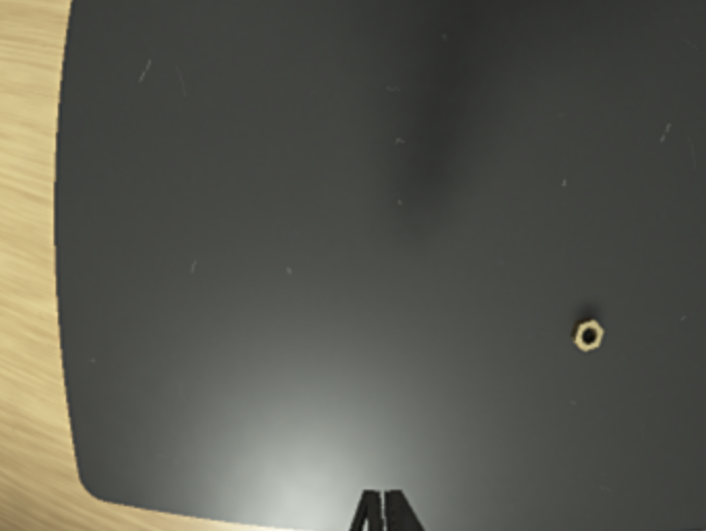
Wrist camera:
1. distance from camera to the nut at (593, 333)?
212mm
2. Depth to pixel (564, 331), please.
215mm
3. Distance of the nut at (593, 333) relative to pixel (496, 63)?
128mm
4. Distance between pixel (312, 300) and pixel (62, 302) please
123mm
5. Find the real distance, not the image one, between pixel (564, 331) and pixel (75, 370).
237mm
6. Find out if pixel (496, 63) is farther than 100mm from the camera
Yes
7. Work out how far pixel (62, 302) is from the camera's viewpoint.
214mm
